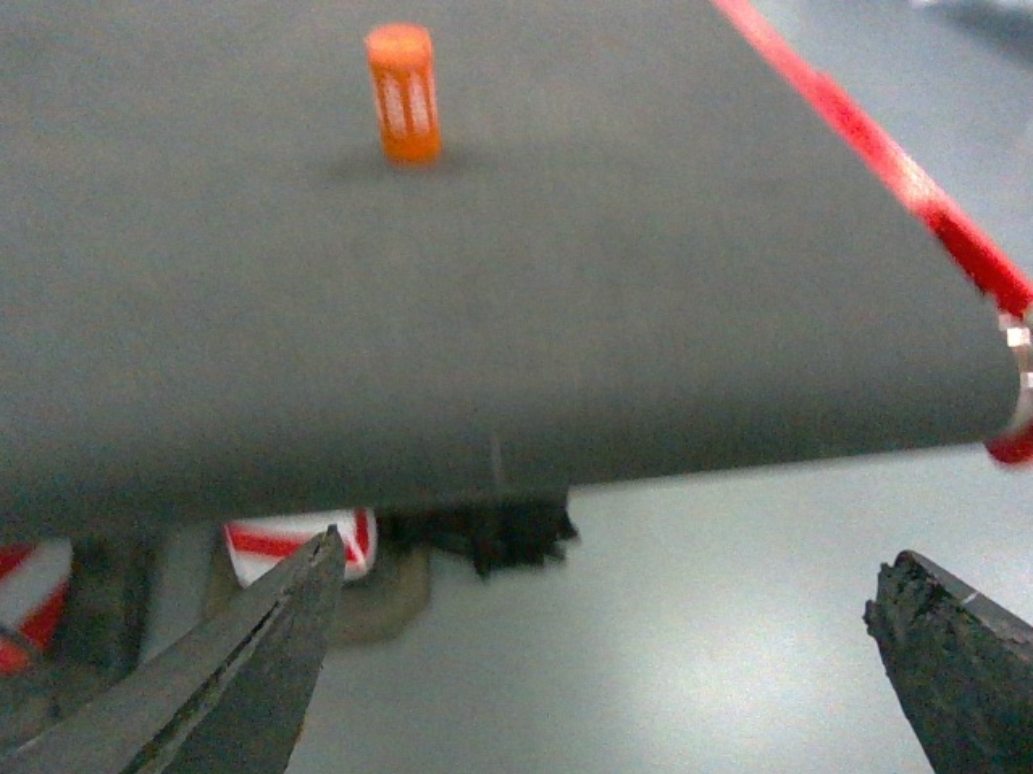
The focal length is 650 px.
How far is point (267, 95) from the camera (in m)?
0.567
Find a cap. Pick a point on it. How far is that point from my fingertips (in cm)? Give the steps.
Where the fingertips would meet: at (579, 546), depth ~ 10.1 cm
Cap: at (399, 45), depth ~ 43.3 cm
Forward = object depth - fingertip depth = 43.3 - 10.1 = 33.2 cm
Right of the fingertips ~ -9.1 cm
Down from the fingertips ~ -26.4 cm
Straight-line distance = sqrt(forward**2 + right**2 + down**2) = sqrt(33.2**2 + (-9.1)**2 + (-26.4)**2) = 43.4 cm
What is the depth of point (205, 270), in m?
0.401
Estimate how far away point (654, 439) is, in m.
0.354
